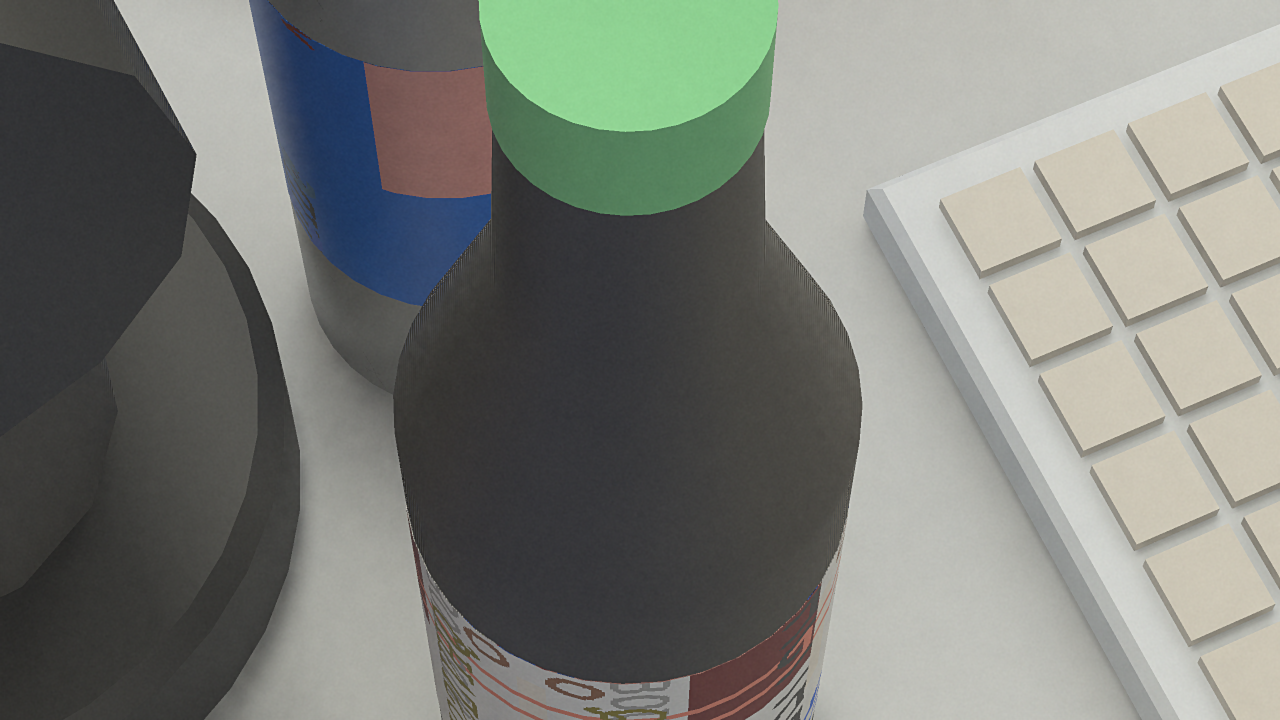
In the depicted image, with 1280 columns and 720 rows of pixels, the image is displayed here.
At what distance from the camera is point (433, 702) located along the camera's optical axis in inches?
20.16

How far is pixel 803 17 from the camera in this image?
0.57 metres

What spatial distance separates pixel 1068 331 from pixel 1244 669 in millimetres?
67

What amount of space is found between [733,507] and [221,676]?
16.5cm

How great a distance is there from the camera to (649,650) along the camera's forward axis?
15.03 inches

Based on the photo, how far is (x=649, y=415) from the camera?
13.65 inches

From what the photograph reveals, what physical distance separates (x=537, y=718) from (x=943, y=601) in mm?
128

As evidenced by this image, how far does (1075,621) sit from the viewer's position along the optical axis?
0.52 metres

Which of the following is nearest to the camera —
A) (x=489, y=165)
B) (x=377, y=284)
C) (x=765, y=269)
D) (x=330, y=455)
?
(x=765, y=269)

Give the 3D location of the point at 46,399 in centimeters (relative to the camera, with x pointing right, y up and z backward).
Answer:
(-7.9, -0.5, -40.1)

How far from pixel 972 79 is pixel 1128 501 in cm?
9.7

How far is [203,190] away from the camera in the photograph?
1.823ft

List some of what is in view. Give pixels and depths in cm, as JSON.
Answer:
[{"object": "bottle", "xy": [627, 387], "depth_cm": 34.3}]

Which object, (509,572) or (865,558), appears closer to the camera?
(509,572)

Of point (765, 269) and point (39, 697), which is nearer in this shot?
point (765, 269)

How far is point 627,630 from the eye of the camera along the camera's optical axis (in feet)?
1.23

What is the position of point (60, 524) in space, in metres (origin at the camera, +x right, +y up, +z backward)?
(-0.093, -0.026, -0.483)

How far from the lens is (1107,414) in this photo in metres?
0.52
